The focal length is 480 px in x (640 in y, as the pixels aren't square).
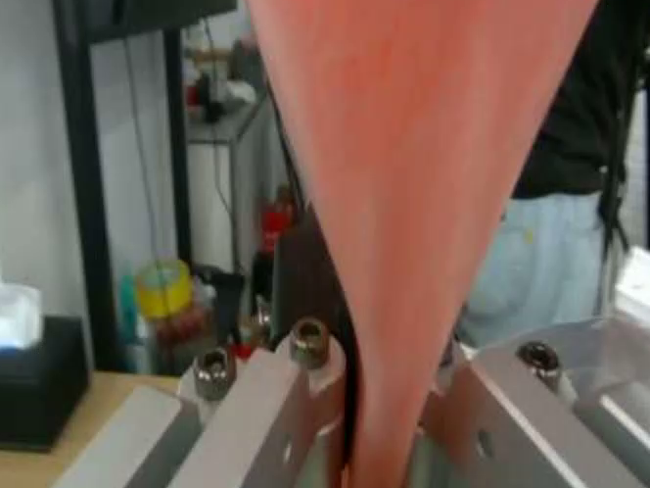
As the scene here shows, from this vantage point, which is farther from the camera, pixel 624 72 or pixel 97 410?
pixel 624 72

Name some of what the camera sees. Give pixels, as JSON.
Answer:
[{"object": "cup", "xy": [415, 161]}]

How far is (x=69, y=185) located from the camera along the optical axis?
2.853 feet

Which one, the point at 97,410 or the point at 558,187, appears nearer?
the point at 97,410

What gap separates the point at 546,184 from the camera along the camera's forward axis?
873 millimetres

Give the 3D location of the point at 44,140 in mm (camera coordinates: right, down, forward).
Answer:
(-496, -136, 793)

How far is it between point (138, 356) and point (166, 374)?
0.06 metres

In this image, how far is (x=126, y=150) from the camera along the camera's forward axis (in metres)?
1.04

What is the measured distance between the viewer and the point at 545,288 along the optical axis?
908 mm

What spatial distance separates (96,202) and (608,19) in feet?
2.91

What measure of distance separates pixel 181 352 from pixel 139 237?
29.5 centimetres

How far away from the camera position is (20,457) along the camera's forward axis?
607 mm

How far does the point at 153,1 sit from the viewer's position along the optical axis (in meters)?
0.79

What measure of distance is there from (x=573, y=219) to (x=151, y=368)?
33.09 inches

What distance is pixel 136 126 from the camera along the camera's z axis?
42.61 inches

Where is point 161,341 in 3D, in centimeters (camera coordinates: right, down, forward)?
(-33.6, 14.9, 94.4)

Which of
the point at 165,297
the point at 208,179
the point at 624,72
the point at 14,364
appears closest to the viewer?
the point at 14,364

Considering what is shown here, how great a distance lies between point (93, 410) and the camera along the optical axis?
68.7cm
